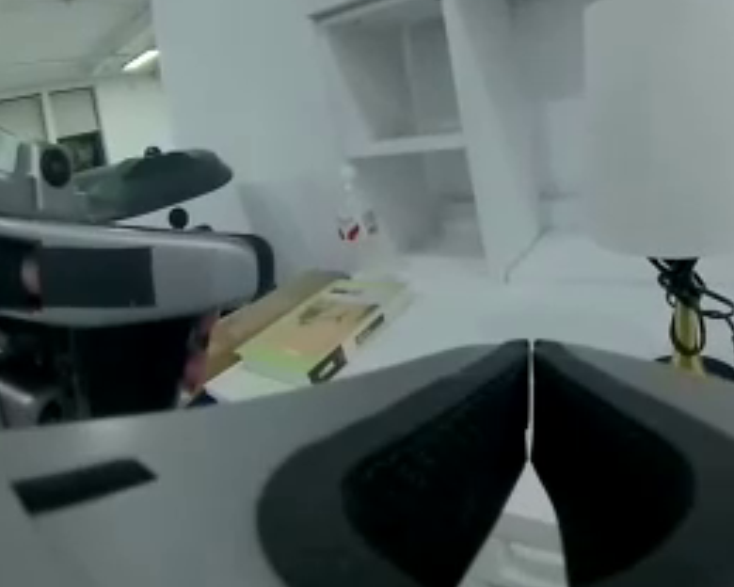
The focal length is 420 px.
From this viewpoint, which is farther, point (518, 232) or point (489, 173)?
point (518, 232)

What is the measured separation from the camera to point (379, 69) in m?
0.814

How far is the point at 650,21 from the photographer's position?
0.176 m

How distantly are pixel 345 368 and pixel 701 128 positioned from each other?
54.2 cm

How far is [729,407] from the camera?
62 mm

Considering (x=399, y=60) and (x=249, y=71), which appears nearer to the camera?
(x=399, y=60)

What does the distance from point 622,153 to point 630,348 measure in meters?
0.327

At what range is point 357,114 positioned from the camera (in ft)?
2.619

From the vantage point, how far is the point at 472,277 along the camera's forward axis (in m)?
0.767

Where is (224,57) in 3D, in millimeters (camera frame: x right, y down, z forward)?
(-530, -741, 1350)

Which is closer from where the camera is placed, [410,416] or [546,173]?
[410,416]

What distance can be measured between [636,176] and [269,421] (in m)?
0.251

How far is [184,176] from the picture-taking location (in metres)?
1.172

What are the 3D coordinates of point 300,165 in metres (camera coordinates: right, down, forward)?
(-0.207, -0.363, 1.271)

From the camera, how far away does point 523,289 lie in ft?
2.233

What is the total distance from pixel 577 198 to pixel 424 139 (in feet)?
1.113

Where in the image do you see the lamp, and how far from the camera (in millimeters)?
[678,114], 189 millimeters

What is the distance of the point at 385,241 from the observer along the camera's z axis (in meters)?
0.883
